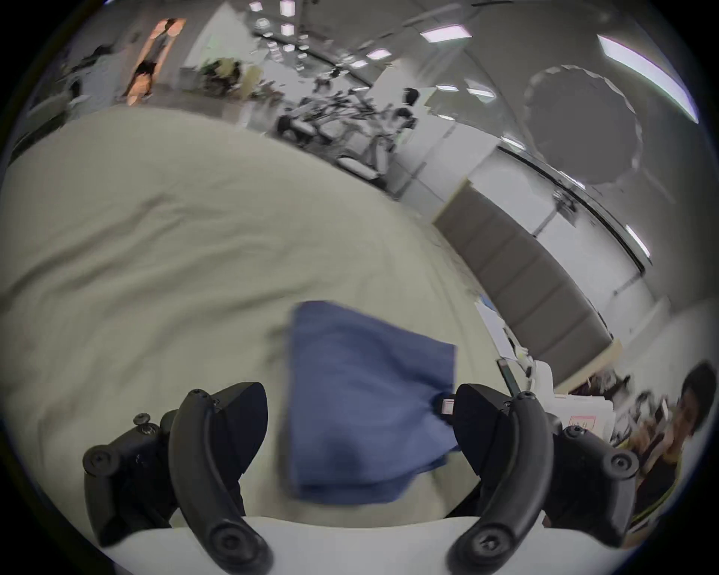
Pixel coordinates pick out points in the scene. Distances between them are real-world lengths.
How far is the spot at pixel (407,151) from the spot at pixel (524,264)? Approximately 379.4 cm.
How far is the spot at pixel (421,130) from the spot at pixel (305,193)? Approximately 418.5 cm.
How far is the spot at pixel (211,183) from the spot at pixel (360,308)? Approximately 35.1 cm.
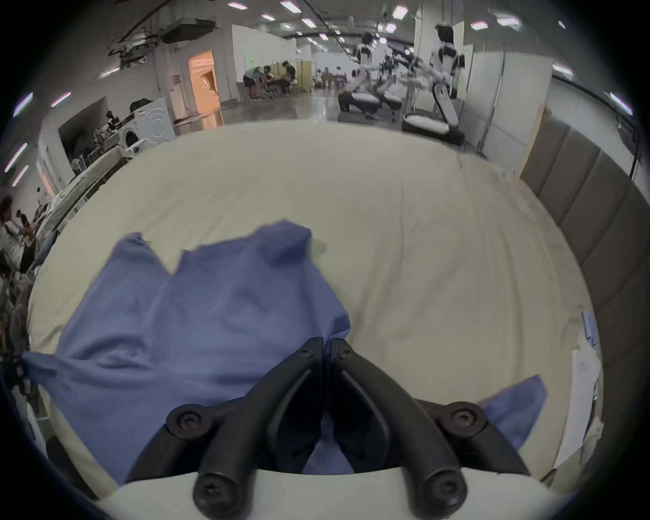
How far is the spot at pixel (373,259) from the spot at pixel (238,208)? Approximately 20.6 cm.
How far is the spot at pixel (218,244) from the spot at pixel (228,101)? Approximately 781.2 cm.
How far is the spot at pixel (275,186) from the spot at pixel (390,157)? Approximately 28.3 cm.
